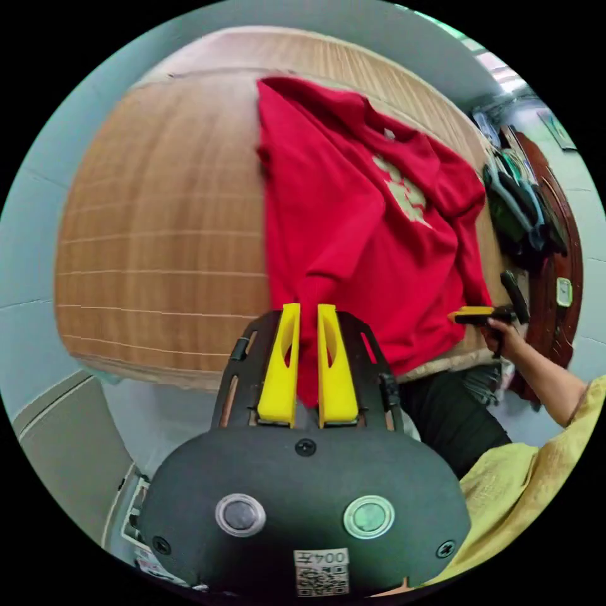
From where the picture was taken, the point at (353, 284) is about 30 centimetres away.
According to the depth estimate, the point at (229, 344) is 27 centimetres from the camera.
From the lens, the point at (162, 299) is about 23 centimetres away.
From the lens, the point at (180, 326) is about 24 centimetres away.
